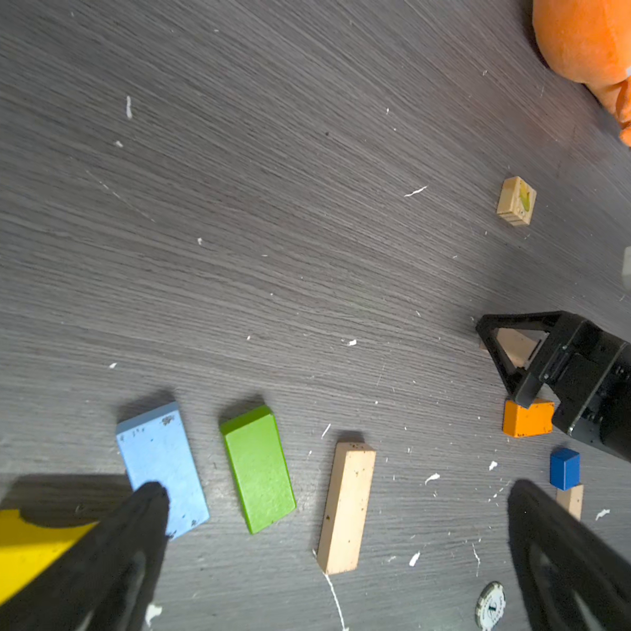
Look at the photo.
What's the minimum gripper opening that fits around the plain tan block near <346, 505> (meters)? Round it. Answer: About 0.03 m.
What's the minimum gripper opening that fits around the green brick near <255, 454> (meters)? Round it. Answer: About 0.03 m.
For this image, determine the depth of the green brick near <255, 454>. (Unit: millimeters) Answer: I'd estimate 198 mm.
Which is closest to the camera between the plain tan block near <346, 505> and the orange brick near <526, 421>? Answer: The nearer one is the plain tan block.
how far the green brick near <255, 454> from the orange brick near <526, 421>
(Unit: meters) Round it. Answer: About 0.25 m, straight-line.
